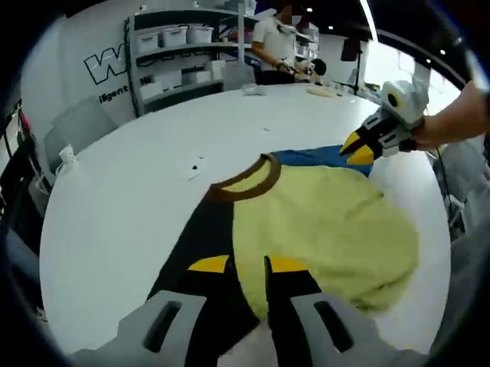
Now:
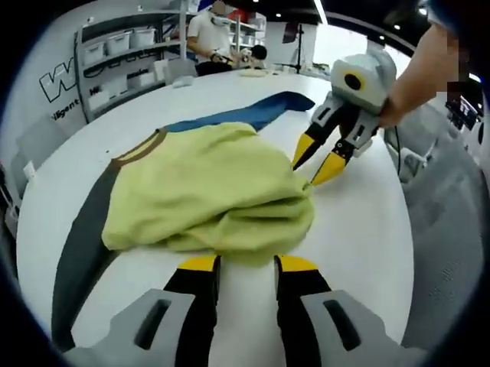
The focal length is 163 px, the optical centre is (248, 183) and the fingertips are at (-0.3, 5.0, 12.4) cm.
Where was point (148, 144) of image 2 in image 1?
[263, 177]
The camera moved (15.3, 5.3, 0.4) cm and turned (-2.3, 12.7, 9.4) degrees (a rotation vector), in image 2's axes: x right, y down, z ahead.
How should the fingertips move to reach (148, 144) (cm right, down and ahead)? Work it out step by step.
In image 1: (263, 177)
Lens distortion: too large to triangulate
Depth by eye ≈ 26.7 cm
Right of the camera ≈ -19.2 cm
Down from the camera ≈ -7.5 cm
Offset = (right, down, depth) - fingertips = (-19.2, -7.5, 26.7) - (-0.3, 5.0, 12.4) = (-18.9, -12.5, 14.3) cm
Would closing now pinch that exact spot? no
